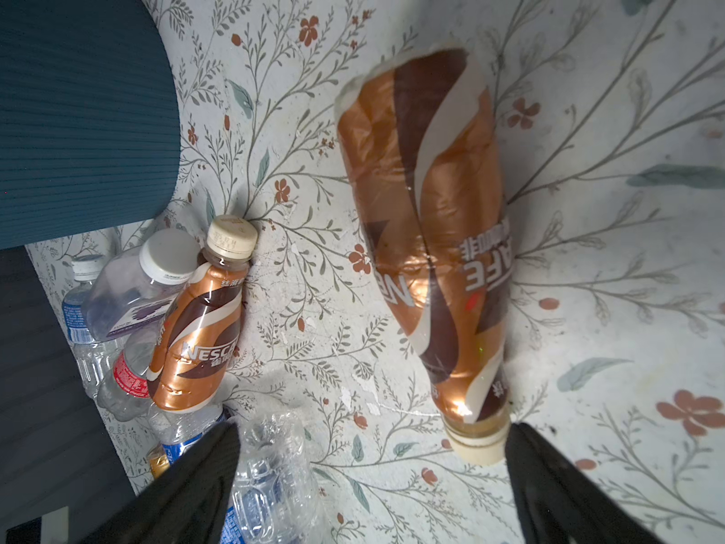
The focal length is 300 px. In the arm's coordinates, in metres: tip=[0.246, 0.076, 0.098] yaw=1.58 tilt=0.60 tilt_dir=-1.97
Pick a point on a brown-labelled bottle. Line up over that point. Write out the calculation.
Brown-labelled bottle: at (203, 323)
Where the gripper would land: (426, 367)
Offset right in the picture ≈ -0.179 m
Offset up in the picture ≈ -0.022 m (measured parallel to the ground, though from here the point appears above the landing spot)
Picture right, in the arm's axes = (cos(yaw), sin(yaw)) = (cos(1.58), sin(1.58)) = (-0.009, 1.000)
Picture up, in the arm's axes = (-sin(yaw), cos(yaw)) = (-1.000, -0.009)
Move = offset right × picture right + offset up × picture up = -0.179 × (-0.009, 1.000) + (-0.022) × (-1.000, -0.009) = (0.024, -0.179) m
New position = tip + move = (0.246, 0.076) + (0.024, -0.179) = (0.270, -0.103) m
Length of the move = √(0.024² + (-0.179)²) = 0.181 m
Lined up before moving (within 0.02 m)? 0.181 ≥ 0.02, so no
